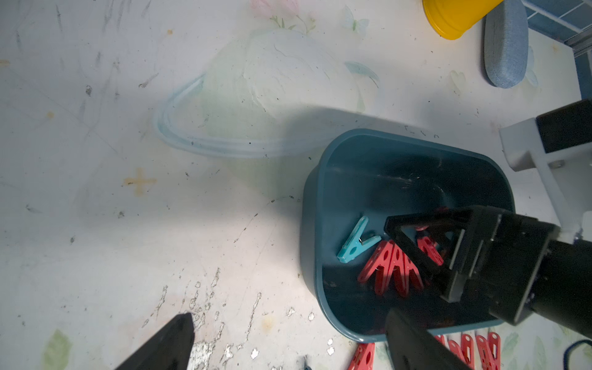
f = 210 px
### Along the gripper's axis, how far is the light teal clothespin located at <354, 247> ahead of the jaws? (Unit: cm) Round it. Reply in plain English.
12 cm forward.

### Tell me the along-axis distance from the gripper's tips to the red clothespin located at <379, 262>. (Unit: cm) Round it. Reply in plain English.
Approx. 11 cm.

### How far left or right of the fingertips is the red clothespin located at <379, 262>? (Unit: cm) Round it. Reply in plain English.
Roughly 10 cm right.

### In which direction and by how much should the end effector translate sideways to align with the light teal clothespin located at <354, 247>? (Unit: cm) Round it. Reply in plain English.
I'd say 7 cm right.

